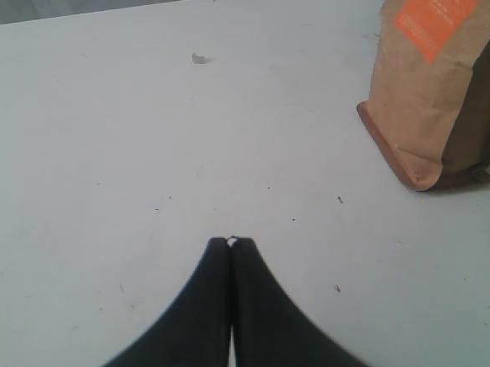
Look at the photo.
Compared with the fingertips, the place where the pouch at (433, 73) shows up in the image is higher.
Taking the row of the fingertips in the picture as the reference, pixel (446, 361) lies below it.
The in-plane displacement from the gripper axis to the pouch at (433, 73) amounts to 13cm right and 3cm up.
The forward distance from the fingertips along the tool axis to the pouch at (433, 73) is 17cm.
